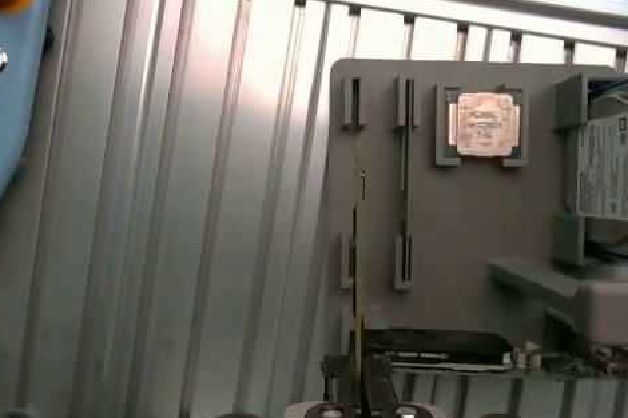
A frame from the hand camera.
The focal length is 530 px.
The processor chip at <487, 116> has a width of 4.4 centimetres.
